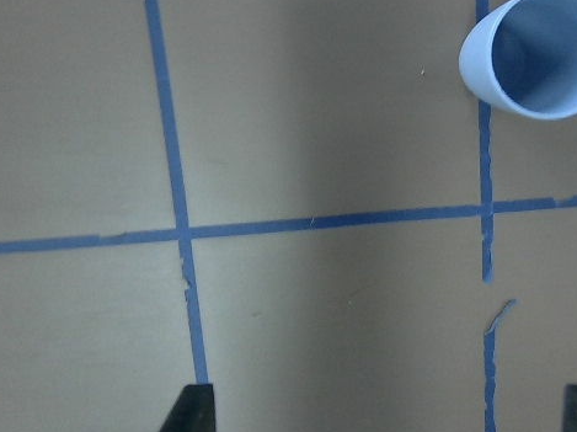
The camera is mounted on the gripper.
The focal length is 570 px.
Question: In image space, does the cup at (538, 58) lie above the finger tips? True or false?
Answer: True

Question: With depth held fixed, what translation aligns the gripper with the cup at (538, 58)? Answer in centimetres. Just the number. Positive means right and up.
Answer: 13.7, 13.0

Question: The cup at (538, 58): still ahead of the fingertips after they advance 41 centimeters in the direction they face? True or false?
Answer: False

